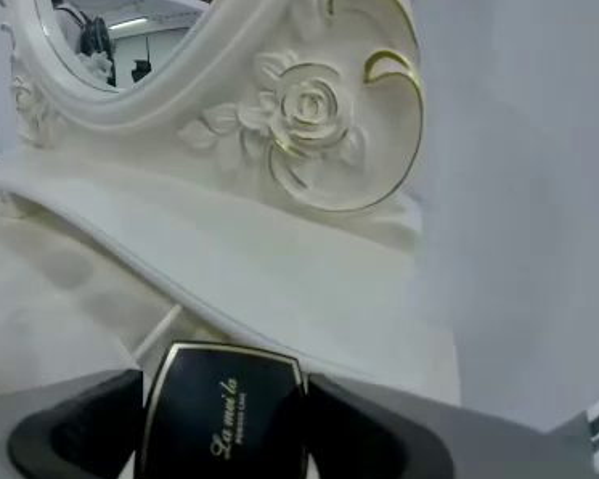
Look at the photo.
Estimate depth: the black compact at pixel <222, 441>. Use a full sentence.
From the lens, the black compact at pixel <222, 441> is about 63 millimetres away.
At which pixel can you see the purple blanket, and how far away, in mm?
I can't tell, because I don't see any purple blanket.
